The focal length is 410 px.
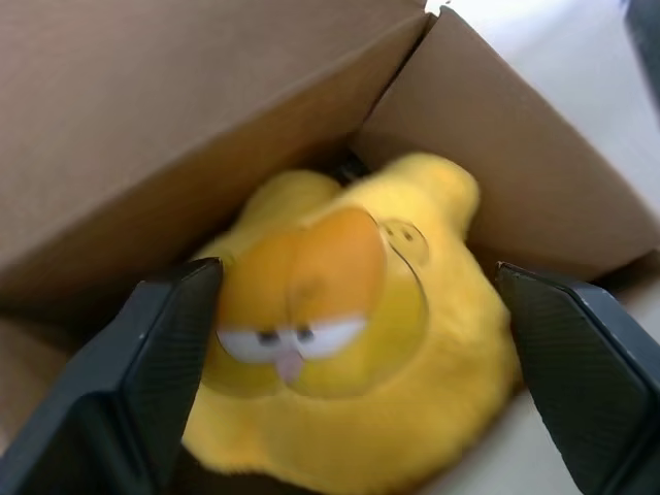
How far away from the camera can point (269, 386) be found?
94mm

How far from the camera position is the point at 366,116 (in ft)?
0.538

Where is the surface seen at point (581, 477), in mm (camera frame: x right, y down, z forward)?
(44, 41, 70)

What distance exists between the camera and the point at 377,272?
0.320ft

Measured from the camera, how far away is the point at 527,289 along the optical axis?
8.7cm

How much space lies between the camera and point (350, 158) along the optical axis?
18.7 cm

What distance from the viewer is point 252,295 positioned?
97 mm

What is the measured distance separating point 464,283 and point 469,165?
0.065 meters

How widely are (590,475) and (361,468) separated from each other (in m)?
0.045

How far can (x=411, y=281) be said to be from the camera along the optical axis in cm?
10.0

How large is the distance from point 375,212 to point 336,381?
0.043m

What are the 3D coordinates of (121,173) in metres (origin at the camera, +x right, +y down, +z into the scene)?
(-0.045, -0.016, 0.087)

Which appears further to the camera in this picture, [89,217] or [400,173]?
[400,173]

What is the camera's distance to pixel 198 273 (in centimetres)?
8.1

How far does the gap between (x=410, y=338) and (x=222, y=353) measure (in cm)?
4.4

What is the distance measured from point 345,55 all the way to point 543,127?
6.7cm

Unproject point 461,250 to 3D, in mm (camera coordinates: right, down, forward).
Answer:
(34, 0, 106)

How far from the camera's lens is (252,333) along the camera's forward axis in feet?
0.313

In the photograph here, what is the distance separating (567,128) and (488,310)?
6.9 centimetres

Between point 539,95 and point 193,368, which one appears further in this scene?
point 539,95
